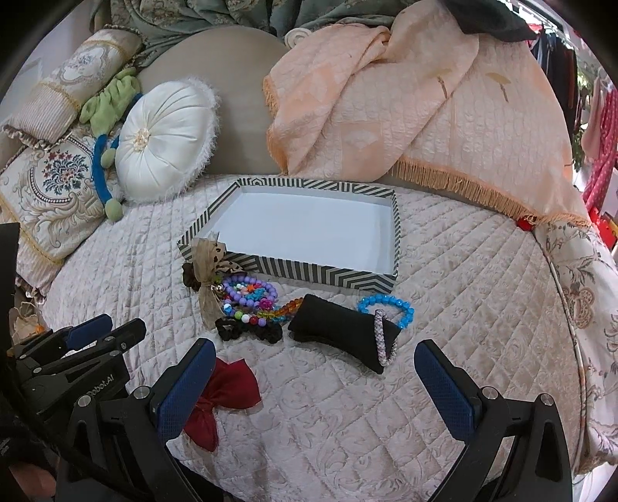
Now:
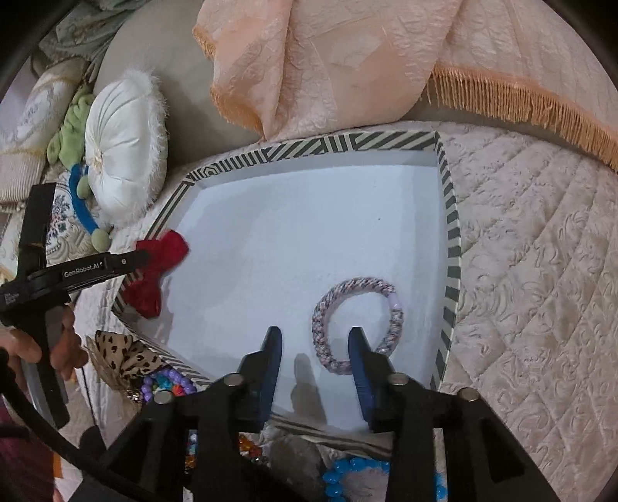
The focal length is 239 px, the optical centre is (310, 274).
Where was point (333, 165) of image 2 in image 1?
[337, 197]
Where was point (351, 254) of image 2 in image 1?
[352, 233]
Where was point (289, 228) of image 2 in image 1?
[318, 220]
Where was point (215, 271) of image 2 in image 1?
[273, 233]
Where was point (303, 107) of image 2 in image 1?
[320, 162]
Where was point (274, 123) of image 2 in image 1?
[298, 166]
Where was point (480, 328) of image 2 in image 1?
[409, 260]
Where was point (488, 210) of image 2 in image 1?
[413, 225]
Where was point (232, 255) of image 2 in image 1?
[284, 228]
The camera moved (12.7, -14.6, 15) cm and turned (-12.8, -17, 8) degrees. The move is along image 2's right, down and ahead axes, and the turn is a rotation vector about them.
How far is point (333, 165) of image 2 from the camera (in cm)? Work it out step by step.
In image 1: (337, 197)
Lens distortion: too large to triangulate
Depth by eye ≈ 22.3 cm
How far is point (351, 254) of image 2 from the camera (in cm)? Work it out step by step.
In image 1: (352, 233)
Lens distortion: small
With the camera's turn undone = (352, 233) rotated by (12.8, 17, -8) degrees = (426, 155)
Disparity in y = 155 - 254 = -99 px
Pixels from centre = 155 - 274 = -119 px
Depth = (focal length * move down - pixels from centre * move ahead) / disparity = (239 * (-14.6) - (-119) * 15) / (-99) = (-3489.4 - (-1785)) / (-99) = -1704.4 / (-99) = 17.2 cm
